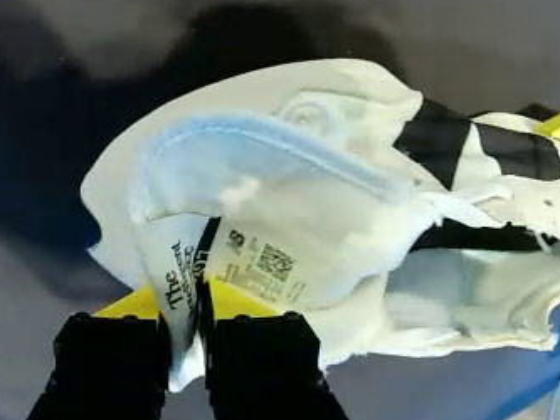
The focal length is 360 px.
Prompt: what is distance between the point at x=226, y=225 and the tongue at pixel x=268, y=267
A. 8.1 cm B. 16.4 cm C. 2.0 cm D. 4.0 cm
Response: C.

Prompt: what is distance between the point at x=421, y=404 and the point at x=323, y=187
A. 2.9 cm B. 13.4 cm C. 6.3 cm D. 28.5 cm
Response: D.

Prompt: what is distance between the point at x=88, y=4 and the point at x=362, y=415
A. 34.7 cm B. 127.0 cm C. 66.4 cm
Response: A.

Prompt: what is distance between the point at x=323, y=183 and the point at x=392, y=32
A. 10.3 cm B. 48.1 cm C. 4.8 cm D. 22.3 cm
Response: A.

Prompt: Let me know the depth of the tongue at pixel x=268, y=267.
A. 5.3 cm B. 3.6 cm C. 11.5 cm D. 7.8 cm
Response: C.

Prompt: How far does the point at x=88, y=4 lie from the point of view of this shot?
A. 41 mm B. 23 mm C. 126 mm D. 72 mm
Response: C.

